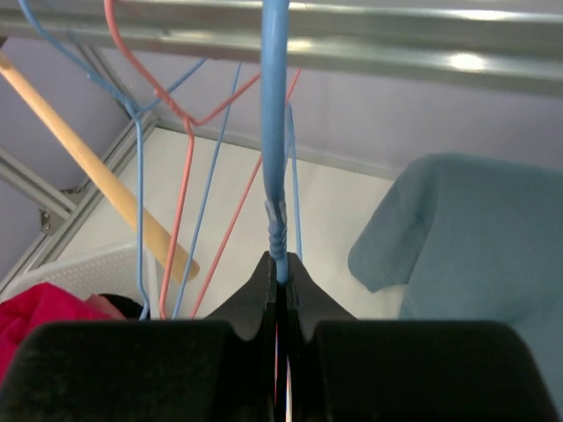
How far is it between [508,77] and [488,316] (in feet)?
1.08

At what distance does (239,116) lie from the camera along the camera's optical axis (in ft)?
2.42

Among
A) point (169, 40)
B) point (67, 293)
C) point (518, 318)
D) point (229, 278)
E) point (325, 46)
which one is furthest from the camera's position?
point (229, 278)

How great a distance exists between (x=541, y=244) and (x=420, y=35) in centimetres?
22.7

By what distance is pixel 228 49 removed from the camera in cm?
16.3

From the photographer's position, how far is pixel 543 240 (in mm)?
265

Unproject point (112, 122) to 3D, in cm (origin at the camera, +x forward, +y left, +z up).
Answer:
(82.9, 41.9, 22.4)

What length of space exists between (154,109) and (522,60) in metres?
0.85

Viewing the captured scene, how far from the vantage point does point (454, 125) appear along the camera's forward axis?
54.5 cm

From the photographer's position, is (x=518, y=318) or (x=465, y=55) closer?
(x=465, y=55)

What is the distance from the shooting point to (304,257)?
62.8cm

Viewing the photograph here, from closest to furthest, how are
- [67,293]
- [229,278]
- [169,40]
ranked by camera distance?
[169,40], [67,293], [229,278]

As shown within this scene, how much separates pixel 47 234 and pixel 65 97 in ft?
0.94

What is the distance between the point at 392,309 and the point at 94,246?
0.60 meters

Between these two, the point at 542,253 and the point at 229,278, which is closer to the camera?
the point at 542,253

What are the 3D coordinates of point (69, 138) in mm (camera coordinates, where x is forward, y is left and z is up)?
(272, 172, 61)

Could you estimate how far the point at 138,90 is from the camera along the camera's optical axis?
813 mm

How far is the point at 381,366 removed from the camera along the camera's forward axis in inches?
1.22

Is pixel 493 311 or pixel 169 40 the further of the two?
pixel 493 311

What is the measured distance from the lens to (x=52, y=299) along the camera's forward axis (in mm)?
455

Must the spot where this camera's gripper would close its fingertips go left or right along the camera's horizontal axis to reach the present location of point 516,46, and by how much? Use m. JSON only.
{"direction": "right", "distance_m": 0.082}

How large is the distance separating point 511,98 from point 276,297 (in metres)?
0.52

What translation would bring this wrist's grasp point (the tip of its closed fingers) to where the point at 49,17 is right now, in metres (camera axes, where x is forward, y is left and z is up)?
(0.041, 0.130, 0.130)

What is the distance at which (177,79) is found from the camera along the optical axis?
71.7 cm

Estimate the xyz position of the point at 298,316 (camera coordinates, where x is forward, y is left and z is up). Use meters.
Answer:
(0.079, -0.003, -0.024)

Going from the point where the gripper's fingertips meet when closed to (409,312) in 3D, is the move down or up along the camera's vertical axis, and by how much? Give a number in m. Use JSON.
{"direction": "down", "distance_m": 0.117}

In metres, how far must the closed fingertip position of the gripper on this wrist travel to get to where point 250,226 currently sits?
0.53
